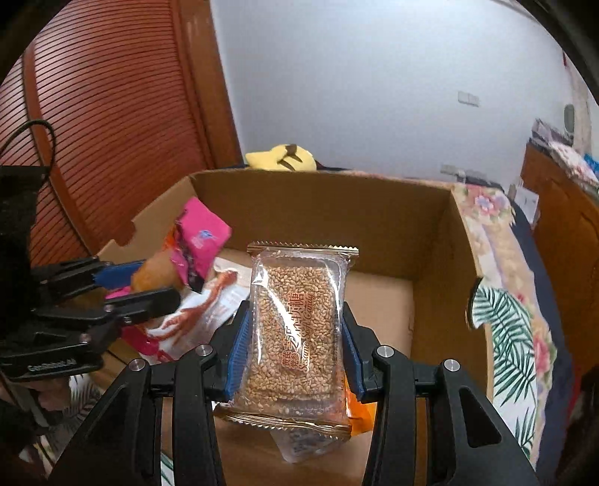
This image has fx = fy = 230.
Q: Camera distance of the spot at 265,338 in inches? Number only.
A: 4.2
Q: Camera distance of the spot at 174,370 in inches? Number only.
A: 2.7
Q: Camera distance of the spot at 254,178 in inches? Number only.
A: 9.6
Q: Camera distance of the spot at 251,239 in inches? Number only.
A: 12.2
Q: Camera distance of the spot at 306,275 in inches? Number only.
A: 4.7
